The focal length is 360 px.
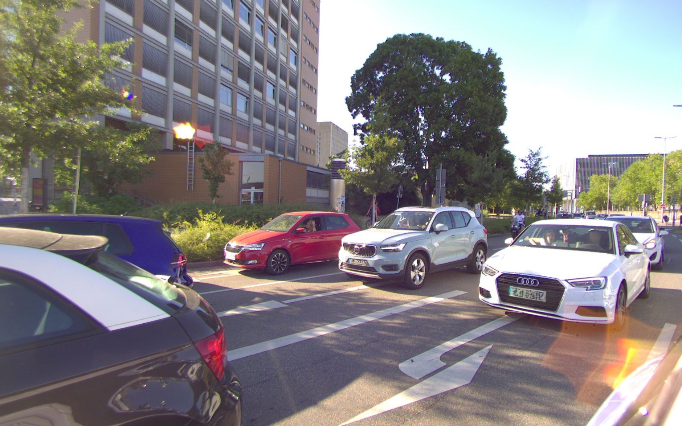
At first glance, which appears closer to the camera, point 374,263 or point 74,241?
point 74,241

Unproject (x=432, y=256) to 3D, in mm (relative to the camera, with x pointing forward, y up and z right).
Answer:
(7460, -872, 1896)

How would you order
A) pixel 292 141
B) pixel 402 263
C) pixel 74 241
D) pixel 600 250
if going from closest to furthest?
pixel 74 241, pixel 600 250, pixel 402 263, pixel 292 141

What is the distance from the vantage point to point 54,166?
2293 cm

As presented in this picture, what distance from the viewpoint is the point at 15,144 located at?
730 centimetres

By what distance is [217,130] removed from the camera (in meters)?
39.4

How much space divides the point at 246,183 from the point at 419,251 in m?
23.8

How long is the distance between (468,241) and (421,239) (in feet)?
6.38

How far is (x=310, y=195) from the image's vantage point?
34.4 meters

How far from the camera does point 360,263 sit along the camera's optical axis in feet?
23.4

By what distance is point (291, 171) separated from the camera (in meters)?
30.4

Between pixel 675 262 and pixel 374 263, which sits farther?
pixel 675 262

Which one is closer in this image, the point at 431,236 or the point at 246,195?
the point at 431,236

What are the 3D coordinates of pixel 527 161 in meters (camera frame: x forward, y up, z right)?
(32.76, 4.51, 16.96)

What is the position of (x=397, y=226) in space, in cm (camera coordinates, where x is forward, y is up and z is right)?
(779, -27, 123)

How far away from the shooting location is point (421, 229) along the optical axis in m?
7.52

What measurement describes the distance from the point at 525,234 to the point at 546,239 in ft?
1.93

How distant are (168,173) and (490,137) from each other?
92.9ft

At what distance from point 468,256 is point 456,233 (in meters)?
0.74

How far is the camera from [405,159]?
1364 inches

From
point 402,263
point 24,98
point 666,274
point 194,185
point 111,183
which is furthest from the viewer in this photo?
point 111,183

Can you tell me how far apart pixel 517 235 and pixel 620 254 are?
153 cm

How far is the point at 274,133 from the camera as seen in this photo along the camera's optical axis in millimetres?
52049
